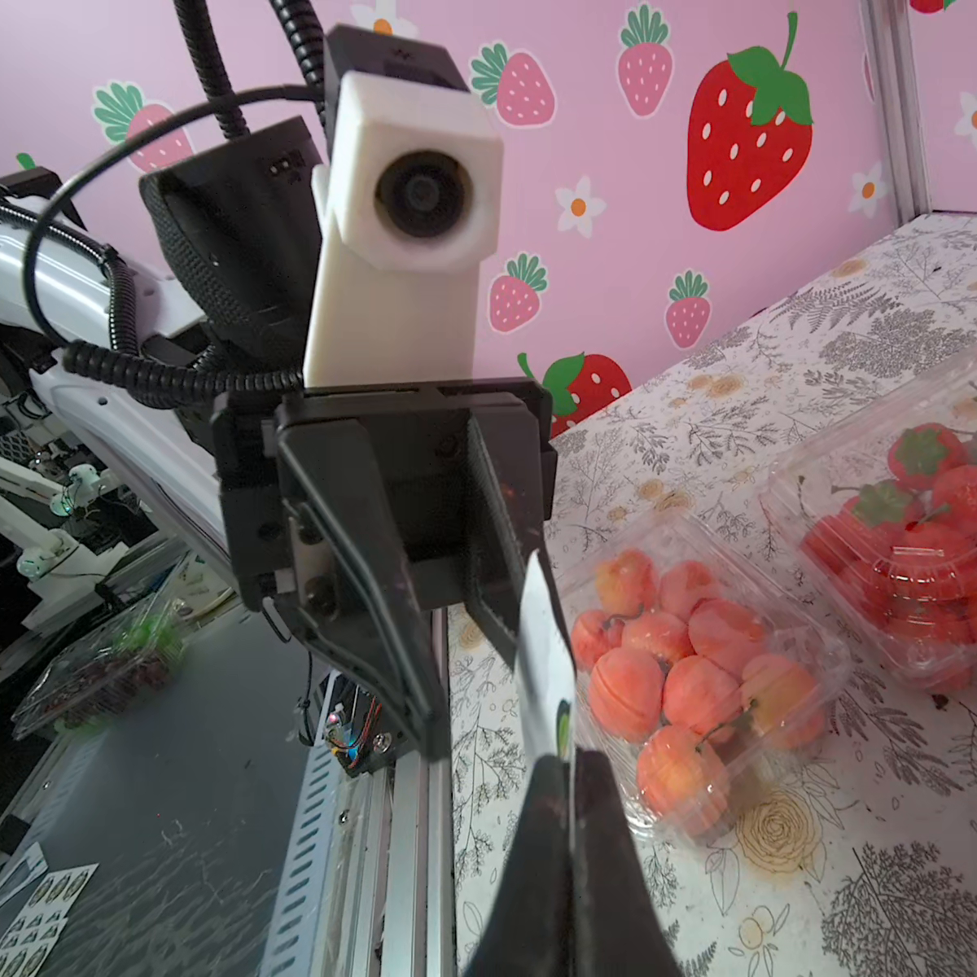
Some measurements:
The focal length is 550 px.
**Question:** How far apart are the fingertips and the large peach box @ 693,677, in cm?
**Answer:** approx. 22.7 cm

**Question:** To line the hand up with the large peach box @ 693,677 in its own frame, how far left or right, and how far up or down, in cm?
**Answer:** 6.8 cm right, 14.1 cm down

